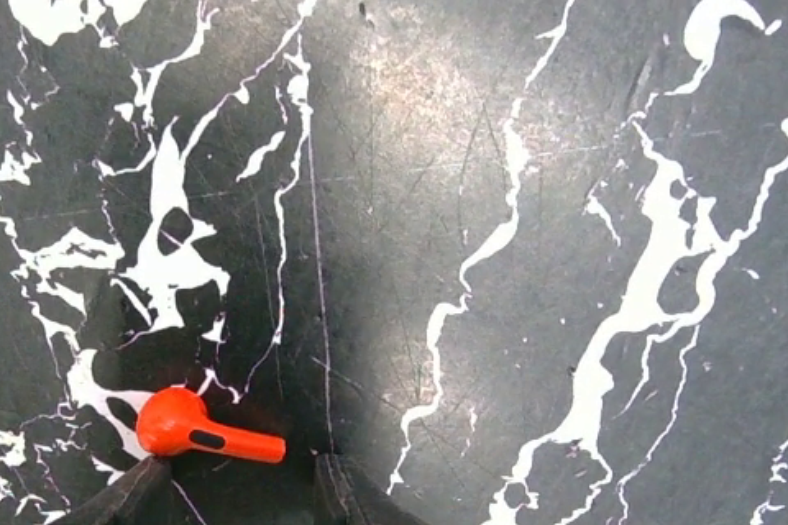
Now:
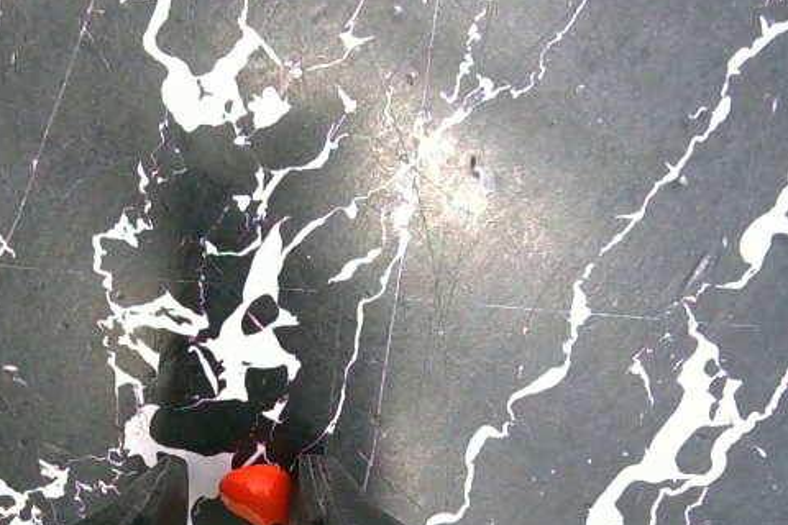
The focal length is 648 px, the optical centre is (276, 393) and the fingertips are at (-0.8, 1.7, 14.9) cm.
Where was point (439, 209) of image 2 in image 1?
[337, 72]
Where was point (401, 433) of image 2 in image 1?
[353, 329]
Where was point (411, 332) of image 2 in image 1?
[337, 216]
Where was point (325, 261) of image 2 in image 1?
[229, 157]
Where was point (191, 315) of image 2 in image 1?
[103, 246]
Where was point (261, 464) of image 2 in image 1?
[214, 391]
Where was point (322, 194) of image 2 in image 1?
[207, 83]
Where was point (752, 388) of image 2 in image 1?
[729, 203]
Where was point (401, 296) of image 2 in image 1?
[318, 178]
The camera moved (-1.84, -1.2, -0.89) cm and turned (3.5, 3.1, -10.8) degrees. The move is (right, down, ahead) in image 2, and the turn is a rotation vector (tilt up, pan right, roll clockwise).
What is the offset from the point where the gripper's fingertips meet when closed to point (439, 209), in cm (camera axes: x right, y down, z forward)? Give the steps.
Match in image 1: (337, 72)
Lens distortion: small
With the camera's turn undone = (337, 72) rotated by (-3.5, -3.1, 10.8) degrees = (354, 135)
Parallax in x = 354 - 439 = -85 px
Pixels from centre = 354 - 276 = 78 px
Depth = (focal length · move right - pixels from centre · move ahead) / parallax = (648 · (-1.84) - 78 · (-0.89)) / (-85) = (-1192.32 - (-69.42)) / (-85) = -1122.9 / (-85) = 13.2 cm
Right of the camera = (x - centre x) · depth / focal length = (439 - 276) · 13.2 / 648 = 3.3 cm
Down from the camera = (y - centre y) · depth / focal length = (209 - 393) · 13.2 / 648 = -3.7 cm
From the fingertips = (right, down, depth) - fingertips = (3.3, -3.7, 13.2) - (-0.8, 1.7, 14.9) = (4.1, -5.4, -1.7) cm
Between the fingers? no
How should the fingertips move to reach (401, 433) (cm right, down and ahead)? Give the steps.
Match in image 1: (353, 329)
Lens distortion: small
With the camera's turn undone = (353, 329) rotated by (-3.5, -3.1, 10.8) degrees = (324, 381)
Parallax in x = 324 - 401 = -77 px
Pixels from centre = 324 - 276 = 48 px
Depth = (focal length · move right - pixels from centre · move ahead) / parallax = (648 · (-1.84) - 48 · (-0.89)) / (-77) = (-1192.32 - (-42.72)) / (-77) = -1149.6 / (-77) = 14.9 cm
Right of the camera = (x - centre x) · depth / focal length = (401 - 276) · 14.9 / 648 = 2.9 cm
Down from the camera = (y - centre y) · depth / focal length = (433 - 393) · 14.9 / 648 = 0.9 cm
From the fingertips = (right, down, depth) - fingertips = (2.9, 0.9, 14.9) - (-0.8, 1.7, 14.9) = (3.7, -0.8, 0.0) cm
Between the fingers? maybe
